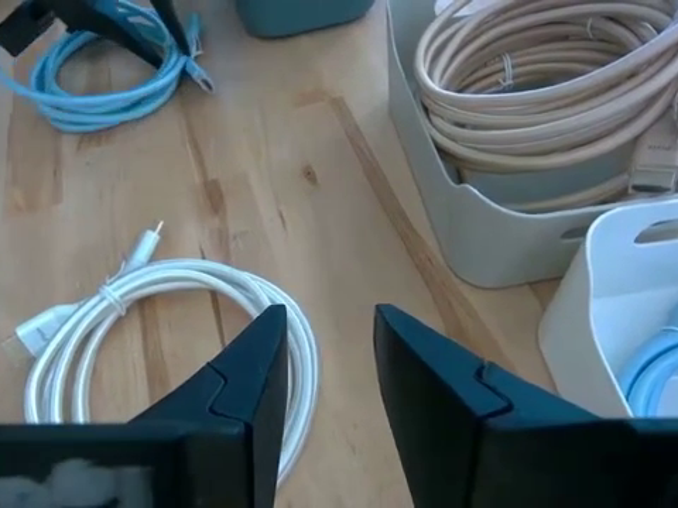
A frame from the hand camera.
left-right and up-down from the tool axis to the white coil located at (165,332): Left by 9 cm, down by 8 cm.
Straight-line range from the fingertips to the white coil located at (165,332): 18 cm.
